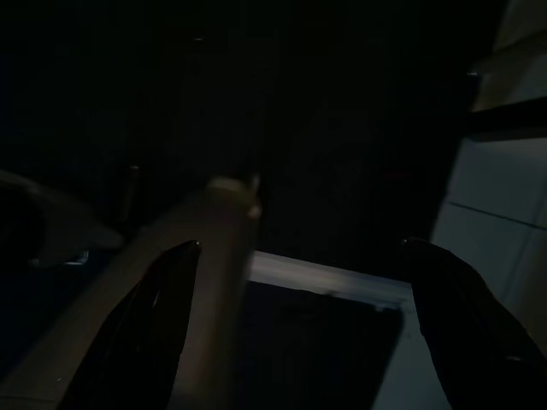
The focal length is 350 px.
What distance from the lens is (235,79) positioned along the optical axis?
58.6cm

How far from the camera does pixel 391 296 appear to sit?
640 mm

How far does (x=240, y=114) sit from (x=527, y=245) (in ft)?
1.913

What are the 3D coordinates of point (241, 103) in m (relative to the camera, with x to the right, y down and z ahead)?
(-0.056, -0.166, 0.594)

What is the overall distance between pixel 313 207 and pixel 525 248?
0.408m

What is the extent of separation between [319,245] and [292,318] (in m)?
0.147

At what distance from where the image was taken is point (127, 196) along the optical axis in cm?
58.7

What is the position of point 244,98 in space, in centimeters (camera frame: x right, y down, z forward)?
(-5.0, -17.4, 59.4)

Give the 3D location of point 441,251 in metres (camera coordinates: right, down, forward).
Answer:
(0.046, 0.014, 0.094)

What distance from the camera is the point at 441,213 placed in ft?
2.070

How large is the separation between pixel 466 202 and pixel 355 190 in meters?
0.209

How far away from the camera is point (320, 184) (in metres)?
0.613

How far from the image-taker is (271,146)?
0.604 metres

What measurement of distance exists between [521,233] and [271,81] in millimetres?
537

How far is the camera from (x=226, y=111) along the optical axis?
0.593 m

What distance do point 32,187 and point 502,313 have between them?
36.8 centimetres

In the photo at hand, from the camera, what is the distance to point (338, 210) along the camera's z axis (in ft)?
2.030

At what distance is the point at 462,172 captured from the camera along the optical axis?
628 mm
